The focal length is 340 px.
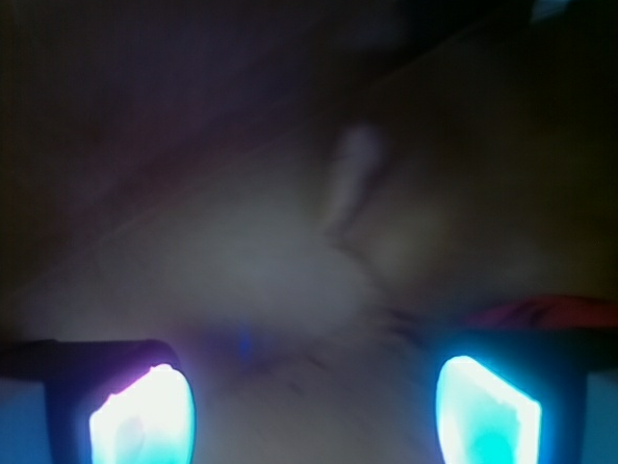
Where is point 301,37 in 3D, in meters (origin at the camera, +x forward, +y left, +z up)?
(0.103, 0.002, 0.058)

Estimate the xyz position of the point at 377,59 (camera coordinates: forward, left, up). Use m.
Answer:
(0.104, -0.021, 0.052)

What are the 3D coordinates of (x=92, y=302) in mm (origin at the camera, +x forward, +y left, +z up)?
(100, 66, -21)

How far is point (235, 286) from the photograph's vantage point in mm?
105

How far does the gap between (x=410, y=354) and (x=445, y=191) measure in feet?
0.171

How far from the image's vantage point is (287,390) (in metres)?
0.104

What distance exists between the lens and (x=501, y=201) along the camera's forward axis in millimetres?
106

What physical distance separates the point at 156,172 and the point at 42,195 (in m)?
0.038

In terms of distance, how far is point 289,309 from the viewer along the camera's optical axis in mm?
106

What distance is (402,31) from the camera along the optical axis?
103 mm

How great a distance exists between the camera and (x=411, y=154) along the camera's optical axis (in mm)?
106

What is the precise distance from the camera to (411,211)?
0.107 meters

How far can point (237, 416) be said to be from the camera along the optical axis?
0.334ft

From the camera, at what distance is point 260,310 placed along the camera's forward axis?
0.105 meters

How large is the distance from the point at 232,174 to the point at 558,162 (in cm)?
10.2

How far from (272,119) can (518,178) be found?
0.259ft
